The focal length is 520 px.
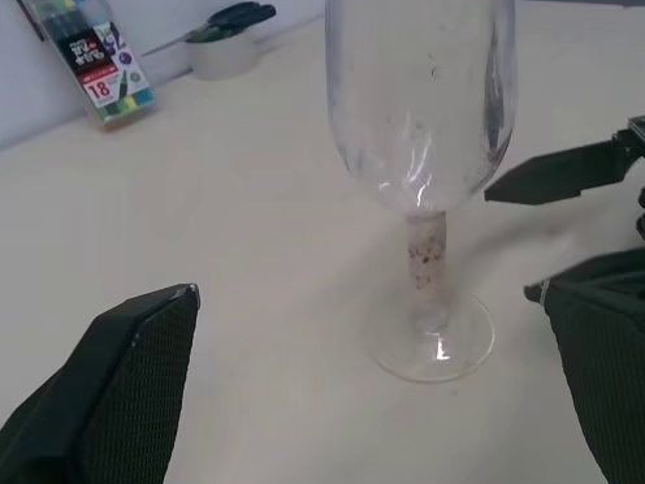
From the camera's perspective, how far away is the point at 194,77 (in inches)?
27.09

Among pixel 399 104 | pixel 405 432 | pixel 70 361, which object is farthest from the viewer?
pixel 405 432

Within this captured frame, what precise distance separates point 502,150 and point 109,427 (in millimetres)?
161

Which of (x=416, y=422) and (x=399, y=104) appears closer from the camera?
(x=399, y=104)

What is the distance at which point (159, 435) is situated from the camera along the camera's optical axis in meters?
0.079

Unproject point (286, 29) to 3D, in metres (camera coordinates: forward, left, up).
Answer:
(0.779, 0.053, 0.322)

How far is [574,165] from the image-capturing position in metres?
0.273

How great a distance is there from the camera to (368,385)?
0.824 ft

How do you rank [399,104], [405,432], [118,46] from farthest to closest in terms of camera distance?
[118,46]
[405,432]
[399,104]

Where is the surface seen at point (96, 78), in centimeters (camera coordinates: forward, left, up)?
(56.5, 24.6, 17.9)

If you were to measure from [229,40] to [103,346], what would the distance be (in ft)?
2.071

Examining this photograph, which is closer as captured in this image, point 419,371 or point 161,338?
point 161,338

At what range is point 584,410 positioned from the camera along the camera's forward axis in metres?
0.086

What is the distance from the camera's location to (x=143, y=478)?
0.073m

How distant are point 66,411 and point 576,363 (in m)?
0.081

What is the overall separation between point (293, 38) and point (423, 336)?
60.2cm

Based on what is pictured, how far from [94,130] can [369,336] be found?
46.7 centimetres

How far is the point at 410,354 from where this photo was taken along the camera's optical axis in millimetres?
262

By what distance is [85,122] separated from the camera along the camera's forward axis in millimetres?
625

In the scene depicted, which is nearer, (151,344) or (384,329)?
(151,344)

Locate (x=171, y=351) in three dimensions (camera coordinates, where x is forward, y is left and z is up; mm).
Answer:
(86, 25, -18)

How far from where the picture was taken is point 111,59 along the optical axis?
1.879 ft

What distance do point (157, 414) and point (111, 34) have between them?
23.51 inches
